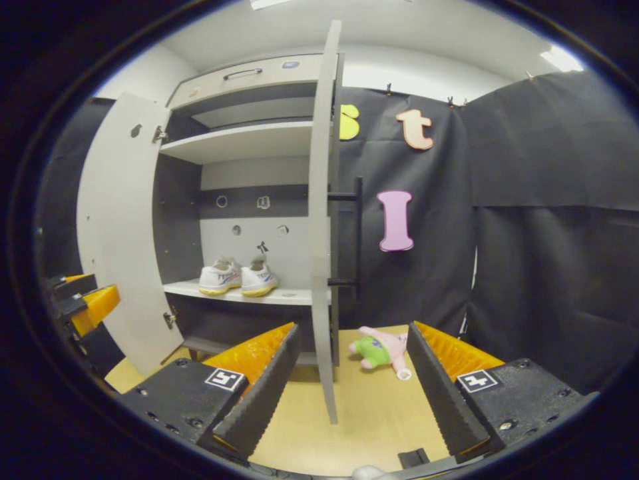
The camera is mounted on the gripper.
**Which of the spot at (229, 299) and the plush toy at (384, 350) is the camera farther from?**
plush toy at (384, 350)

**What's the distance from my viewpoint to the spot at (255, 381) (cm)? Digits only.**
7.7

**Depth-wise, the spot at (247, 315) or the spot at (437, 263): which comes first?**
spot at (247, 315)

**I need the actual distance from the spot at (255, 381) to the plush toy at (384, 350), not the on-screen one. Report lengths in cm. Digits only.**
67.2

